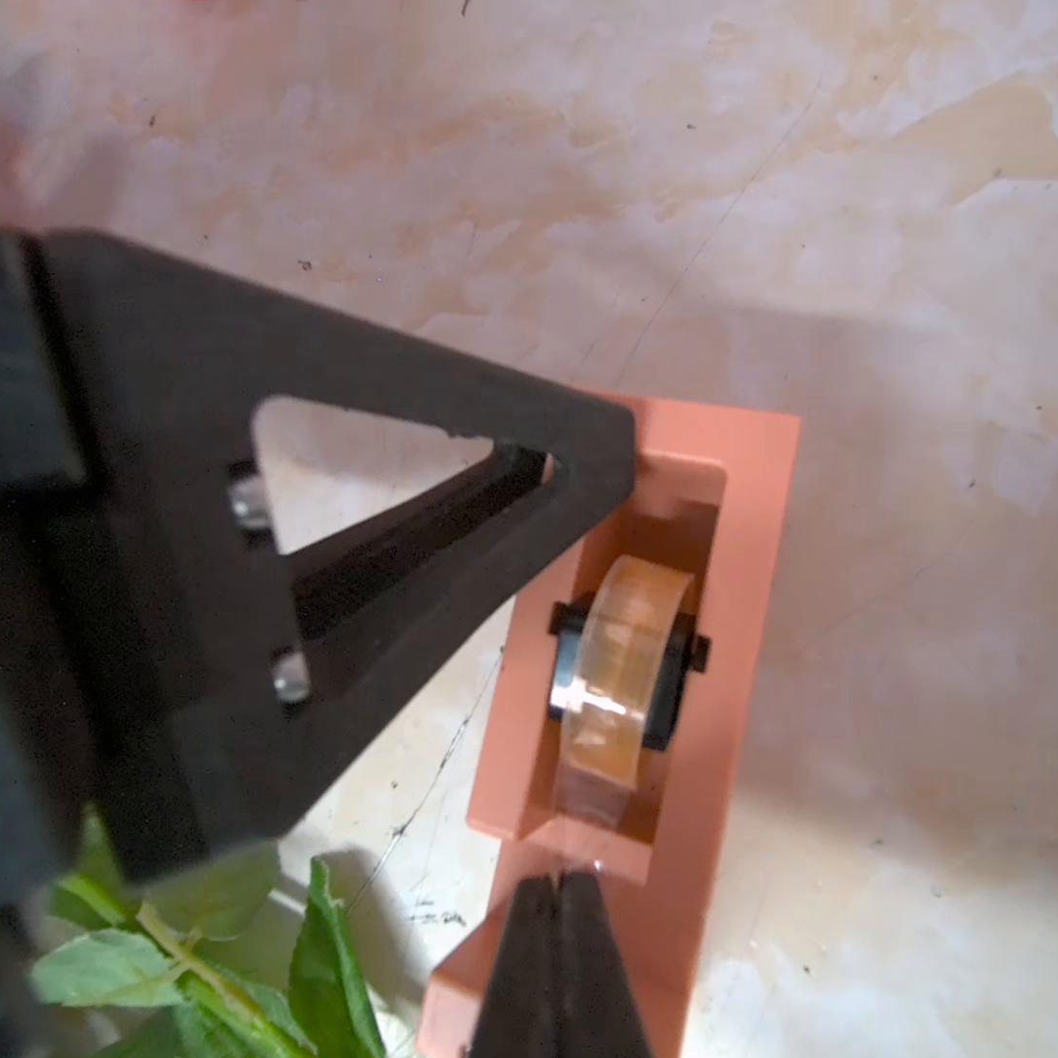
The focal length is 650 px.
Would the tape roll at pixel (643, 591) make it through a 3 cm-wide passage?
Yes
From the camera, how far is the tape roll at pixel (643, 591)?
~11.4 cm
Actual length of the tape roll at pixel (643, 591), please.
~4.7 cm
